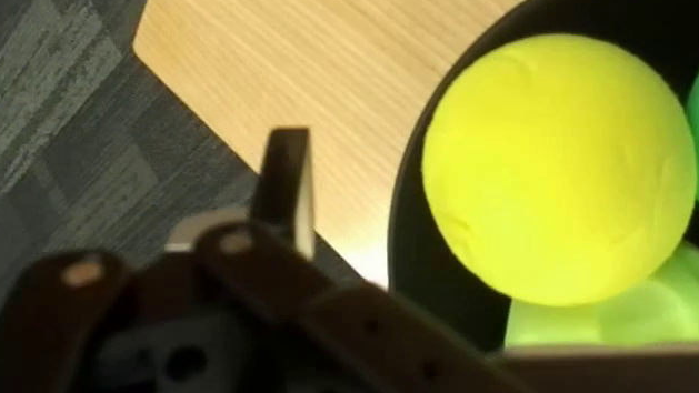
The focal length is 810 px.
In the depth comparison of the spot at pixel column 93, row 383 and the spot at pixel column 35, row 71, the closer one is the spot at pixel column 93, row 383.
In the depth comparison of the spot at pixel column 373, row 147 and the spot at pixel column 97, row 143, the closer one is the spot at pixel column 373, row 147.
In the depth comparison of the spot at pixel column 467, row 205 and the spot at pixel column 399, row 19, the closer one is the spot at pixel column 467, row 205.
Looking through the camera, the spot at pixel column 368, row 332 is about 93 mm away.
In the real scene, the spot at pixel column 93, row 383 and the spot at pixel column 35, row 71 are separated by 1894 mm, point to point.
